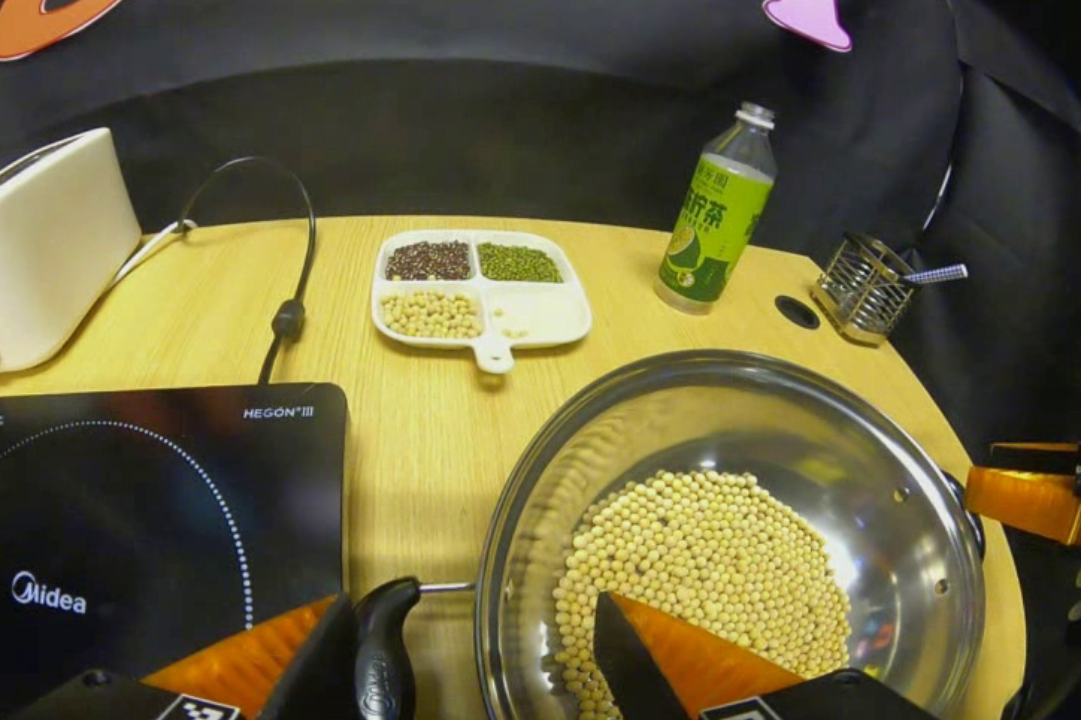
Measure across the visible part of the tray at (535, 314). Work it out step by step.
Physical size ≈ 16.3 cm
Edge pixels: (370, 297), (588, 305)
Size in pixels = √((588 - 370)² + (305 - 297)²) = 218 px
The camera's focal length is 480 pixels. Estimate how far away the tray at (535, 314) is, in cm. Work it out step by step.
Depth = focal length × physical size / size in pixels = 480 × 16.3 / 218 = 35.9 cm
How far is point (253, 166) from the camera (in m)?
0.429
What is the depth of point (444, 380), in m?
0.300
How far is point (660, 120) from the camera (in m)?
0.460
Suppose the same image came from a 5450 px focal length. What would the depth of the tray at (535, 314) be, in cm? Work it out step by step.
Depth = focal length × physical size / size in pixels = 5450 × 16.3 / 218 = 407.5 cm
